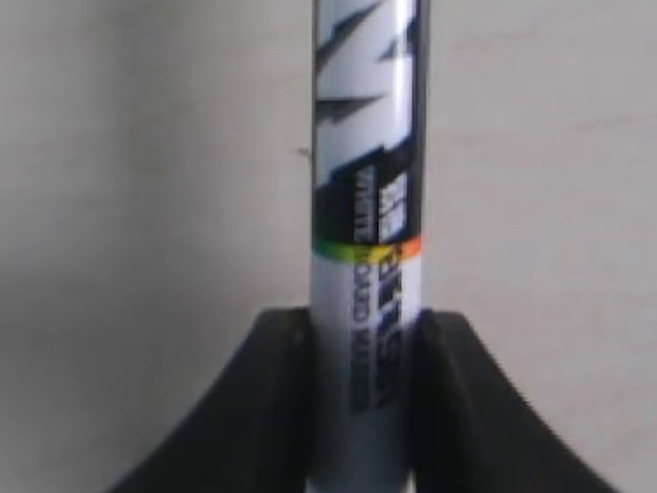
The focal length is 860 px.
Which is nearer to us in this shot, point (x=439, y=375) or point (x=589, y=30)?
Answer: Point (x=439, y=375).
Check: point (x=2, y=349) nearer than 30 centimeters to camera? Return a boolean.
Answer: True
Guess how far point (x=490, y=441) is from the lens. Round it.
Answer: ~9 centimeters.
